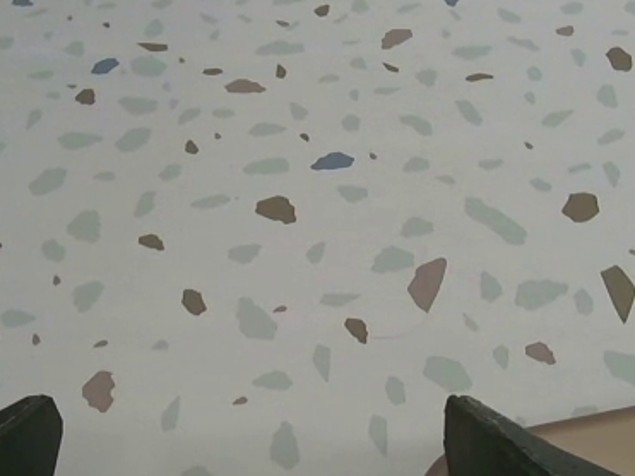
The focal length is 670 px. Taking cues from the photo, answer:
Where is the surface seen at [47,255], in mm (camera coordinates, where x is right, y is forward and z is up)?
(-115, 279, -8)

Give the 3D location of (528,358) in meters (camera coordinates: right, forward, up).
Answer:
(0.077, 0.244, -0.044)

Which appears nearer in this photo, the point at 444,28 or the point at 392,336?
the point at 392,336

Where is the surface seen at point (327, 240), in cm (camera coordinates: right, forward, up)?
(0.4, 28.3, -0.2)

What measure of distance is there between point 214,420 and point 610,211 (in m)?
0.188

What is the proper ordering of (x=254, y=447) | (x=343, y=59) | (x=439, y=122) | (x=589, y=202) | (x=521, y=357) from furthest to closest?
(x=343, y=59)
(x=439, y=122)
(x=589, y=202)
(x=521, y=357)
(x=254, y=447)

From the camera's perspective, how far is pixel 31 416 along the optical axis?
5.03 inches

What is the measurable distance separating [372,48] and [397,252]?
14.3cm

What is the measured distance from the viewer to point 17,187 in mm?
307

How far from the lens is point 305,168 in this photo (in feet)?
1.023

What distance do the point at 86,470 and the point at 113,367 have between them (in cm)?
4.0

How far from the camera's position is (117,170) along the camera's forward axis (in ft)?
1.026

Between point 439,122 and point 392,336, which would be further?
point 439,122

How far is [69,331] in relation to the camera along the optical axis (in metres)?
0.254

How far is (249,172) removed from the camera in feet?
1.019

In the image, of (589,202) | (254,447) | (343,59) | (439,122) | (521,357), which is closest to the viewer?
(254,447)

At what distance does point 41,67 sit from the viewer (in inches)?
14.48

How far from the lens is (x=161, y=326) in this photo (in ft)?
0.837

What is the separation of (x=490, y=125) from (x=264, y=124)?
0.109 metres

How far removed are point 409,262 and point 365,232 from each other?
24mm

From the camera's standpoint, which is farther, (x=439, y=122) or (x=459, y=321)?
(x=439, y=122)

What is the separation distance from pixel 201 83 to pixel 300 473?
0.219m

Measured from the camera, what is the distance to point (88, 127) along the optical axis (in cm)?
33.4
